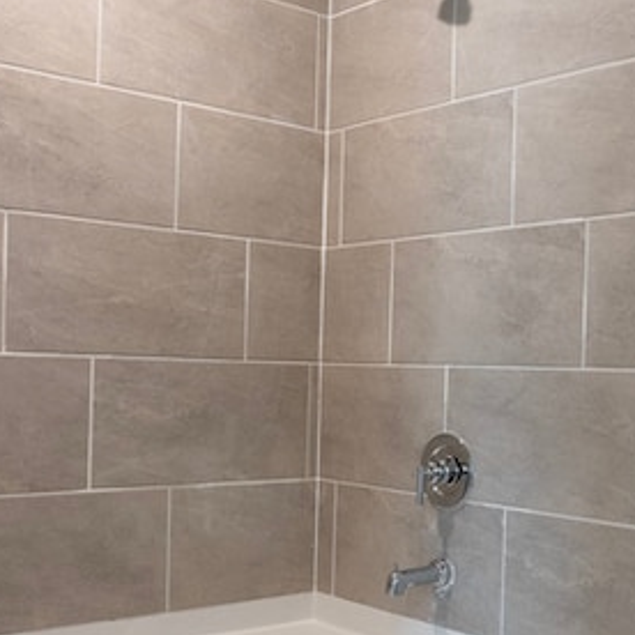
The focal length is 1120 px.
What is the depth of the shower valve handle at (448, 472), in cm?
250.8
